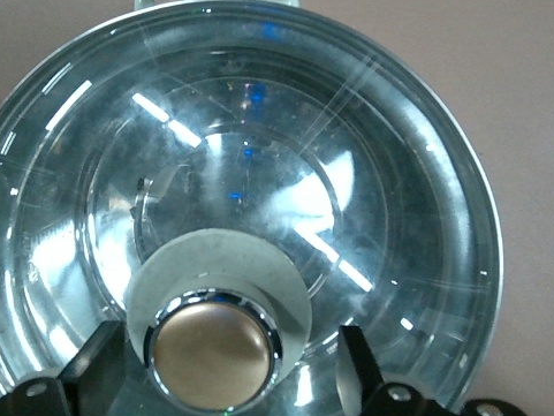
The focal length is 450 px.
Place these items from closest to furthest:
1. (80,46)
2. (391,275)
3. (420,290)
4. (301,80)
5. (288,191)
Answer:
1. (80,46)
2. (301,80)
3. (420,290)
4. (391,275)
5. (288,191)

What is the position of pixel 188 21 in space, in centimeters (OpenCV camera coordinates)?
(-3.6, -7.7, 17.8)

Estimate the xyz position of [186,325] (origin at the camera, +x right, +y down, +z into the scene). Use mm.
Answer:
(-28, 36, 137)

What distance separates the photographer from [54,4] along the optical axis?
0.961ft

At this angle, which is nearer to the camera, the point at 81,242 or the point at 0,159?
the point at 0,159

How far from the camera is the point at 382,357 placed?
0.789 ft

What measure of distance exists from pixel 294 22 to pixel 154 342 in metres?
0.133

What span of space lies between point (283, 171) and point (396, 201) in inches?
3.01

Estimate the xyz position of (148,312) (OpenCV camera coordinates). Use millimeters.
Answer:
(-44, 36, 153)

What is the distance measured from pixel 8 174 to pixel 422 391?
181mm

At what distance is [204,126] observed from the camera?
0.829 feet

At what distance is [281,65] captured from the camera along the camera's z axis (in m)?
0.202

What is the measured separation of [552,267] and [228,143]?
0.868ft

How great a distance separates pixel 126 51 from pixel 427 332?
194 mm

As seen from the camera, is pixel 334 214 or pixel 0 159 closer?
pixel 0 159

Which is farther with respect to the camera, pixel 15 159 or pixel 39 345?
pixel 39 345

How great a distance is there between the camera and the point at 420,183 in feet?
0.717

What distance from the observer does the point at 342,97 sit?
212mm

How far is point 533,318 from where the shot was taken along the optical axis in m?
0.355

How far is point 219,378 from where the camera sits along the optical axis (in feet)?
0.460

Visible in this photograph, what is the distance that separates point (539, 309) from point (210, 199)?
26.8 centimetres

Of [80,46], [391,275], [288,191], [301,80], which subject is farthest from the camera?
[288,191]

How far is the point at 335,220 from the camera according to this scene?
29.1 centimetres
